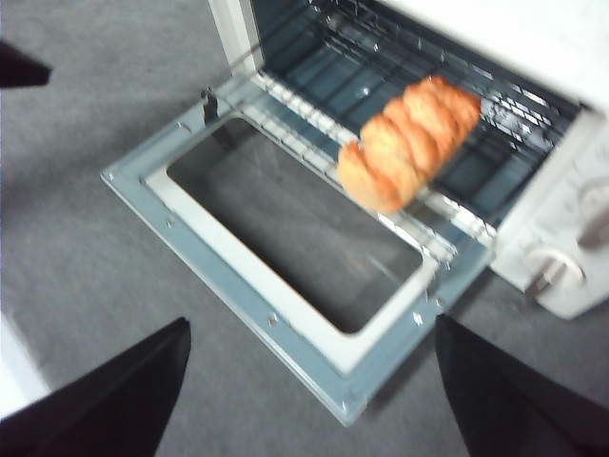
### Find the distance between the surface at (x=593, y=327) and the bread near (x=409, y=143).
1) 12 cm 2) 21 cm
2) 21 cm

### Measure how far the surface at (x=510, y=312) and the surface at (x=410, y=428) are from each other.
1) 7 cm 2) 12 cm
2) 12 cm

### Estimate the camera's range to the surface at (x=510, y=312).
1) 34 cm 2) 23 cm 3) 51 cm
1) 34 cm

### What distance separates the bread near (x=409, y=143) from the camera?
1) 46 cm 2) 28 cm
2) 28 cm

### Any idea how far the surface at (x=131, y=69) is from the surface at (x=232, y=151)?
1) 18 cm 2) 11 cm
1) 18 cm

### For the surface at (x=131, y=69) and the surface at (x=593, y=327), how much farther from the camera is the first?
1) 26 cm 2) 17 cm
2) 17 cm

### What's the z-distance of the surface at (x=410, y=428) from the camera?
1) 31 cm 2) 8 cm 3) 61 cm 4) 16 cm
1) 31 cm

